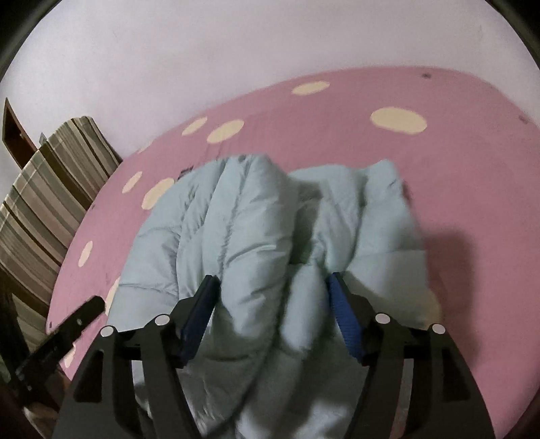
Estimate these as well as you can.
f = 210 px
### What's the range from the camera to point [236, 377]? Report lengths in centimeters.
Roughly 8.1 cm

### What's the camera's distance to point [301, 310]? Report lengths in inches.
Roughly 3.9 in

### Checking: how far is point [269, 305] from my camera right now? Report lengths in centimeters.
Roughly 9.6 cm

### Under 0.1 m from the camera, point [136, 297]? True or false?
False

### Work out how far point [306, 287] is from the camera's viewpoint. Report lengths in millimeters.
Roughly 104 mm

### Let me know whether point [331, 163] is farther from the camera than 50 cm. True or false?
False

